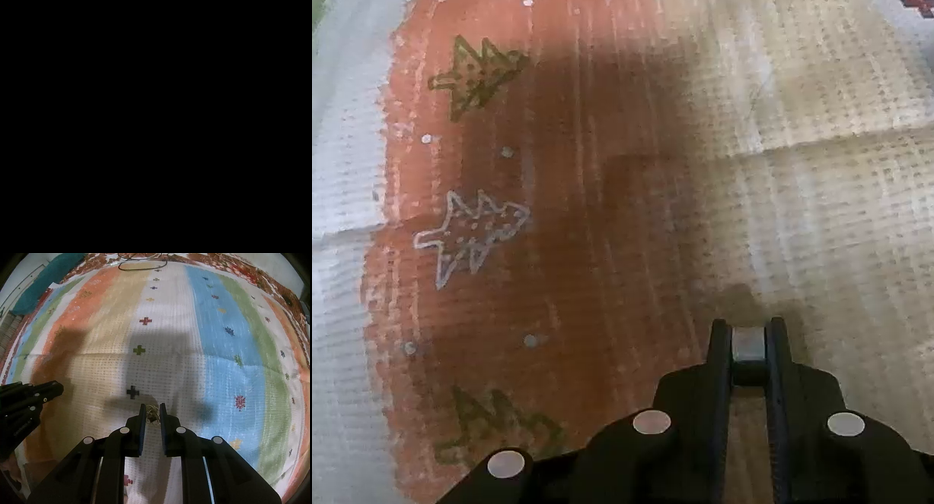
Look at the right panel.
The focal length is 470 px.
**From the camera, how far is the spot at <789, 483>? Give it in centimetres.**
6.3 cm

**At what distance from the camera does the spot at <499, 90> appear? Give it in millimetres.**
164 mm

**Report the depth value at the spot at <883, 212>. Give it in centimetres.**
13.3 cm

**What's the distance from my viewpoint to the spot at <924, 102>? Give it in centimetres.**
13.9 cm

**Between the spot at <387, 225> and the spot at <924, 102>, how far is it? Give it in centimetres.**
20.1 cm

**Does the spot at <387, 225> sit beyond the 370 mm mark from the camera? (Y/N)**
N

